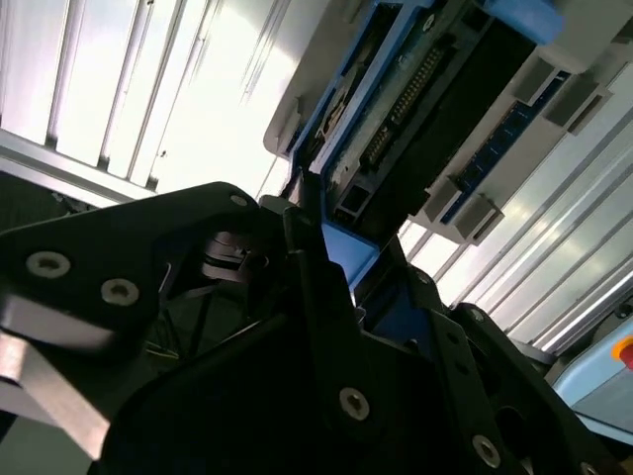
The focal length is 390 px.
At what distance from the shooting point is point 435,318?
0.104m

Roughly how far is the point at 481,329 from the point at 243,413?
8.0cm

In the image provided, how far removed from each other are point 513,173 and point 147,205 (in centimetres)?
31.5

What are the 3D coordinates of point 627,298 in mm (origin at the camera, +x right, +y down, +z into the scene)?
(329, 67, 407)

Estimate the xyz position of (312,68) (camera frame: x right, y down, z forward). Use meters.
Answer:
(-0.002, -0.118, 0.278)

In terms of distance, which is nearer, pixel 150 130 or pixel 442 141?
pixel 442 141

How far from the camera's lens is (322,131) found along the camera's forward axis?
19.5 cm

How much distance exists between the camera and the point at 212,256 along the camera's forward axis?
10.7 centimetres

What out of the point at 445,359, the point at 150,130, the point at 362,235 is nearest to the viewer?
the point at 445,359

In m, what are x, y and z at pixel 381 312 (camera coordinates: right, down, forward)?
(0.022, 0.025, 0.128)

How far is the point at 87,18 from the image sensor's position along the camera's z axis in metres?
0.260

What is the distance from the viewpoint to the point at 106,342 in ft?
0.210

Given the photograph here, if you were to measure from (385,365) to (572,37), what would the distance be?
14.1 cm

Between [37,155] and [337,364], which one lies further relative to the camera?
[37,155]

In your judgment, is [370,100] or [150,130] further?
[150,130]

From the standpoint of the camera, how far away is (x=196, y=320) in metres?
1.376

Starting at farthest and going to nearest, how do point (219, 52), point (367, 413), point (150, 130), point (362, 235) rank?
point (150, 130)
point (219, 52)
point (362, 235)
point (367, 413)

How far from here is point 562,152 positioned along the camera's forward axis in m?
0.324

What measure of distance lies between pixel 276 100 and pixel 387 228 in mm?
196

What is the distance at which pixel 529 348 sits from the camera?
0.457m

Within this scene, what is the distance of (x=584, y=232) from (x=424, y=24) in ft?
1.107

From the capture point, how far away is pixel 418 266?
1.254ft

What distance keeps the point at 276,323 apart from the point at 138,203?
0.141ft
